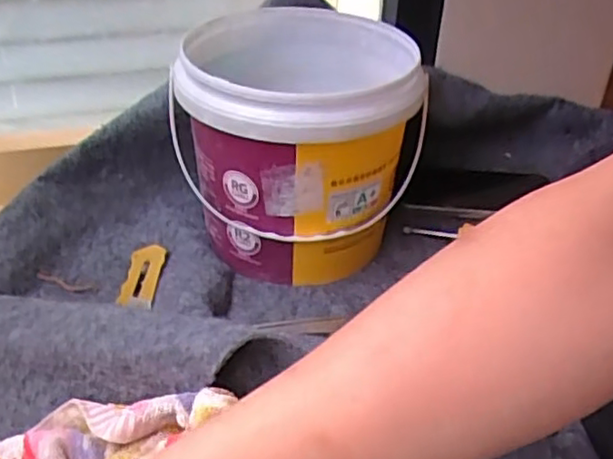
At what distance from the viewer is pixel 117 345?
1.246ft

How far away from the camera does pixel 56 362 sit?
0.40 m

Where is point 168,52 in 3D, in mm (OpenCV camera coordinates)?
(-266, -342, 1249)

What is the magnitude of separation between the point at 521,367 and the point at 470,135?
497 mm

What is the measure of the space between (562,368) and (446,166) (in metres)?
0.47

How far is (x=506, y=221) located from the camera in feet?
0.91

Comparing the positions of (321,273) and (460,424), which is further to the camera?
(321,273)

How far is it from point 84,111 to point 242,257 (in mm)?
935

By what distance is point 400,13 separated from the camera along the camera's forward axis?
37.41 inches

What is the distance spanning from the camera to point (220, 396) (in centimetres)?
33.4

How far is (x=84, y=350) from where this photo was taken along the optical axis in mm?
388

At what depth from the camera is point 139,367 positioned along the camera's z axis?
0.38m

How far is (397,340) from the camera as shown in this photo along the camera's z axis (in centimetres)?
26.1

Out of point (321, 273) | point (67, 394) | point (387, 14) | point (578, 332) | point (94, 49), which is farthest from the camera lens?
point (94, 49)

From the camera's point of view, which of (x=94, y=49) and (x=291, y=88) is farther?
(x=94, y=49)

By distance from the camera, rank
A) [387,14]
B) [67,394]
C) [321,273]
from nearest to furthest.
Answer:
[67,394]
[321,273]
[387,14]

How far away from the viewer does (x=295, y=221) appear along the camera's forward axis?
0.51 meters

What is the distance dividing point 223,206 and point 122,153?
0.16 meters

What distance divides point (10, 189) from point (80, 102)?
2.469 feet

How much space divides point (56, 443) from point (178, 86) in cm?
27.3

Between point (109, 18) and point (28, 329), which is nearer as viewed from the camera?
point (28, 329)

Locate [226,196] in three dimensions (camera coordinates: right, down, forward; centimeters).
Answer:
(-6.5, -2.7, 53.2)

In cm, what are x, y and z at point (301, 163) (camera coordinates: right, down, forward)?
(-0.4, -4.9, 48.4)
